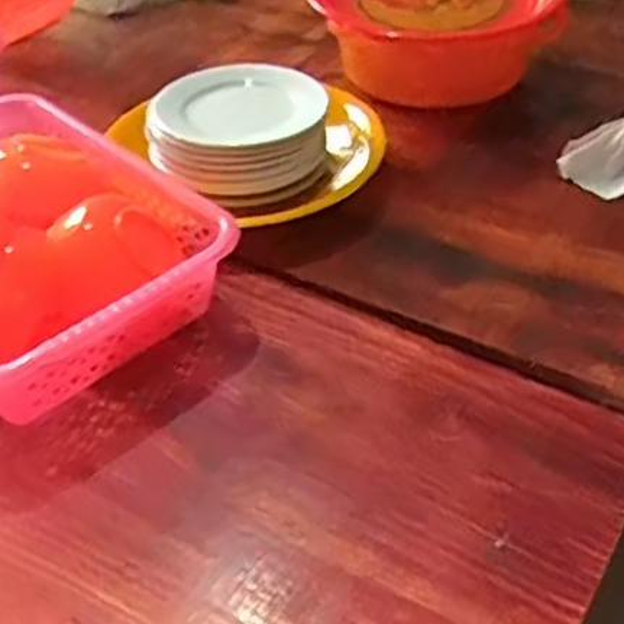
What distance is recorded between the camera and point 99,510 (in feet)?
1.806

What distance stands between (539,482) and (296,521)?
0.149 metres

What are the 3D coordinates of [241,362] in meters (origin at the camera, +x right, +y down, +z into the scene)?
(-0.049, 0.035, 0.641)

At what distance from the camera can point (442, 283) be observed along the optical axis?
0.680 metres

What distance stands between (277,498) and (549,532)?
15.9cm

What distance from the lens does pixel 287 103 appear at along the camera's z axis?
2.486 feet

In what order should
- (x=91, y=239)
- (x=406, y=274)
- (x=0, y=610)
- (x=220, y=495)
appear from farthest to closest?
(x=406, y=274) > (x=91, y=239) > (x=220, y=495) > (x=0, y=610)

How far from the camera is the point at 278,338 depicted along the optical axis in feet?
2.150

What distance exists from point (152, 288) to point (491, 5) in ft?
1.545

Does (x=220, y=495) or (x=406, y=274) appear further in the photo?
(x=406, y=274)

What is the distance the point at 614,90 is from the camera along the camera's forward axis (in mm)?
930

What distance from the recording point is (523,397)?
0.611 m

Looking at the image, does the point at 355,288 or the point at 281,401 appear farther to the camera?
the point at 355,288

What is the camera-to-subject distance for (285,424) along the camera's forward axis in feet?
1.957

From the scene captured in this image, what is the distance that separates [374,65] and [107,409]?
0.444m

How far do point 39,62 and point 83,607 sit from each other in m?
0.741

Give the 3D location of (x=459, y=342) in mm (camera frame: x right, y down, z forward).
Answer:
(104, 21, 645)

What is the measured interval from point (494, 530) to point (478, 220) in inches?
11.63

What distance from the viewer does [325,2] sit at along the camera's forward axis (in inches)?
34.48

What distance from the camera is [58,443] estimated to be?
594 mm

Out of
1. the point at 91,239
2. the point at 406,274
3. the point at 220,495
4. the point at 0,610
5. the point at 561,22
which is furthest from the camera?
the point at 561,22

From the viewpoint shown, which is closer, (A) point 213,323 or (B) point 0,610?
(B) point 0,610

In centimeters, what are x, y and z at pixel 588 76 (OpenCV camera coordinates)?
(28.9, -24.7, 94.9)
